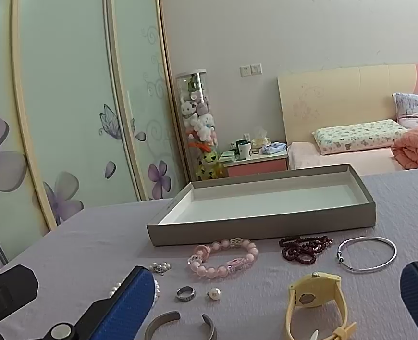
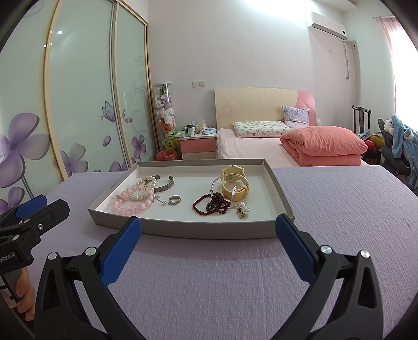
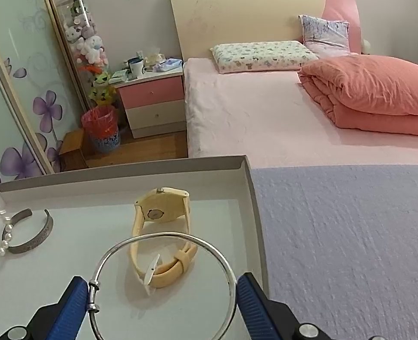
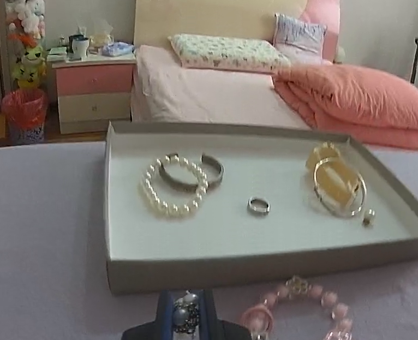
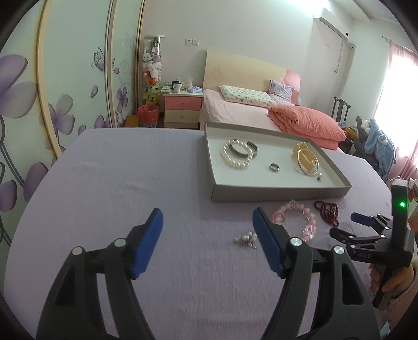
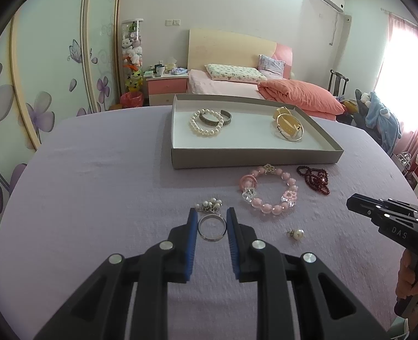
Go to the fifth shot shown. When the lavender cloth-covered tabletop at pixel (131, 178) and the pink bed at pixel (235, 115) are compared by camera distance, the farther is the pink bed.
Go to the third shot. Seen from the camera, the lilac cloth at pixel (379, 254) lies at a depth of 0.19m.
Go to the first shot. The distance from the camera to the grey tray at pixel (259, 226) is 0.38m.
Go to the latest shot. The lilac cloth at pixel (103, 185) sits 0.20m from the camera.
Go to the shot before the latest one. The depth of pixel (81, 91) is 0.69m.
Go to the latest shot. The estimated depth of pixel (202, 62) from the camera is 1.80m.
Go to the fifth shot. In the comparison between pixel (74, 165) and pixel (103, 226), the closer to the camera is pixel (103, 226).
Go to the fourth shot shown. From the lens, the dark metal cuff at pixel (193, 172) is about 0.33m away.
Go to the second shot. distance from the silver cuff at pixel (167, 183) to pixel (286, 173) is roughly 0.28m
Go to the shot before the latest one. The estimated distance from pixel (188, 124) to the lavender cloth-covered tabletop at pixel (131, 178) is 1.81m.
